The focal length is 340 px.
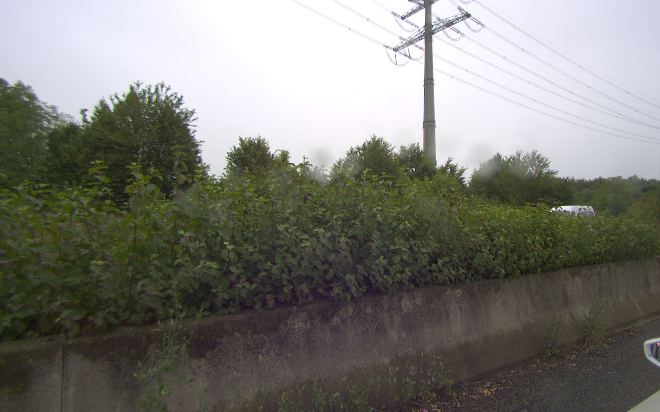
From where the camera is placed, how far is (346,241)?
105 inches

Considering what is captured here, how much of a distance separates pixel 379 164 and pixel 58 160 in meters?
24.1

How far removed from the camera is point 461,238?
10.0ft

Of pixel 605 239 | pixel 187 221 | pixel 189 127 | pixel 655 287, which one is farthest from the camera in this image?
pixel 189 127

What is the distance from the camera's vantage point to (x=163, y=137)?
25.5 metres

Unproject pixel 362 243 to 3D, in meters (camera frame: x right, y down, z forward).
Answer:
(0.26, 0.29, 2.91)

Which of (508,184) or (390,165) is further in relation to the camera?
(508,184)

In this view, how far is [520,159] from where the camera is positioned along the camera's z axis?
137 ft

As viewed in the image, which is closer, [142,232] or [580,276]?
[142,232]

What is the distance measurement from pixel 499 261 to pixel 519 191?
138 feet

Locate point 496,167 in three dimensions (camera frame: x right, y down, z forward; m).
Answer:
(23.62, -5.65, 48.81)

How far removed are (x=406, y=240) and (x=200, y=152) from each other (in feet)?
97.6

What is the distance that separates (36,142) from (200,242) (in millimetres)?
27766

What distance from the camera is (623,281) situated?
500cm

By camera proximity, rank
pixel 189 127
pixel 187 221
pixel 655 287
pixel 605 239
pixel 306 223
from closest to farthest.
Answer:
1. pixel 187 221
2. pixel 306 223
3. pixel 605 239
4. pixel 655 287
5. pixel 189 127

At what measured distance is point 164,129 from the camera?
25832 mm

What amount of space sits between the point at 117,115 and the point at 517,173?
40.1 m

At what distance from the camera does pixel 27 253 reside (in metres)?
2.06

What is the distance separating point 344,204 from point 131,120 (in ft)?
87.2

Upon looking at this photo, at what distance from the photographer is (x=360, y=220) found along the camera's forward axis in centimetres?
283

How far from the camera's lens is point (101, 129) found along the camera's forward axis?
23350 millimetres

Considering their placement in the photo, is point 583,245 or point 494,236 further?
point 583,245

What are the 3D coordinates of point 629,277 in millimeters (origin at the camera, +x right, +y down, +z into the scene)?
(4456, 993, 5080)
